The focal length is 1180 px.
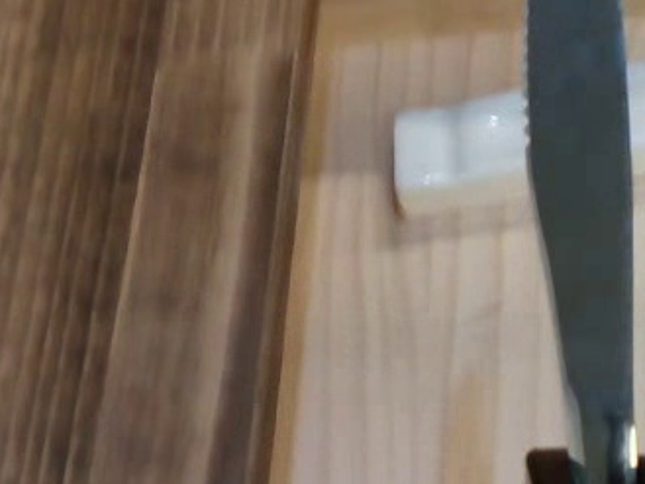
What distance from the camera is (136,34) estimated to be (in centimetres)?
41.2

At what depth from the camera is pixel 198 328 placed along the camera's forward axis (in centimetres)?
35.2

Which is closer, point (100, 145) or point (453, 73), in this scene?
point (100, 145)

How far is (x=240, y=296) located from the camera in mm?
353

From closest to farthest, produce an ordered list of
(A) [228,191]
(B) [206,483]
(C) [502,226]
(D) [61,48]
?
(B) [206,483] → (A) [228,191] → (D) [61,48] → (C) [502,226]

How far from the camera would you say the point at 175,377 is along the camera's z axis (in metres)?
0.347

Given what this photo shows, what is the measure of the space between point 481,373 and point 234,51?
0.483 ft

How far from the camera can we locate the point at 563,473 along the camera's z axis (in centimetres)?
16.6

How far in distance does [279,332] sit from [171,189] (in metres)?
0.060

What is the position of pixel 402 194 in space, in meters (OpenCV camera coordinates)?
(0.031, -0.018, 0.462)

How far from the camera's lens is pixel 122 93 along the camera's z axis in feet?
1.319

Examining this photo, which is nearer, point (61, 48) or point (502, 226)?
point (61, 48)

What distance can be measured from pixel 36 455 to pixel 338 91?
226 millimetres

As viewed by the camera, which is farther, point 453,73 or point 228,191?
point 453,73

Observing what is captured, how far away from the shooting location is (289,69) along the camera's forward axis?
1.268 ft

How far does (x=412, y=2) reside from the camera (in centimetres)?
49.4

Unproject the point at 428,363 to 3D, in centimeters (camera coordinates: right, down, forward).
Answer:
(4.0, 4.6, 44.5)

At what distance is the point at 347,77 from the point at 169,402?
215mm

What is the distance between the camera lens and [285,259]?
0.363m

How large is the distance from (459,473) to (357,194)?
12.7 centimetres

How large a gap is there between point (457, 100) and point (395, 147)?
0.136 ft

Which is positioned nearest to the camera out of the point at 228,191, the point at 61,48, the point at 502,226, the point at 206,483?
the point at 206,483

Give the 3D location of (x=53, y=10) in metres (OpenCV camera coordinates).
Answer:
(-0.093, -0.080, 0.428)
